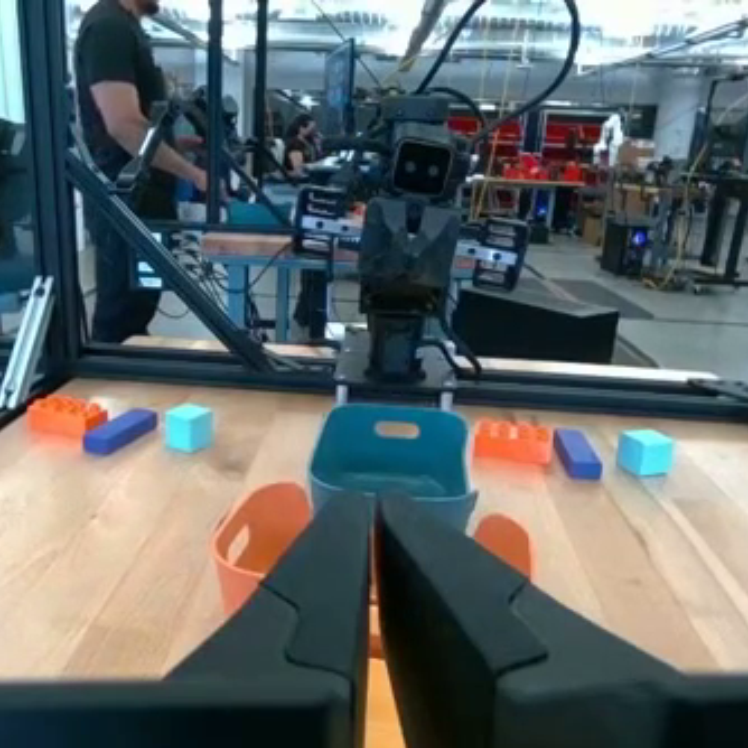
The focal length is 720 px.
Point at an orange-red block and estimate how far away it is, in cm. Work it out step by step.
Pixel: (61, 415)
Edges: (30, 409), (103, 423)
Apparent size = √((103 - 30)² + (423 - 409)²) = 74 px
Real size ≈ 6.9 cm
Depth = focal length × real size / apparent size = 720 × 6.9 / 74 = 67.1 cm
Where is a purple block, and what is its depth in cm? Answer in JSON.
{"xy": [569, 440], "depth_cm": 62.2}
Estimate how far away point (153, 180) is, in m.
1.994
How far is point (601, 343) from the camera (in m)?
2.485
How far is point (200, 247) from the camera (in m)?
2.005
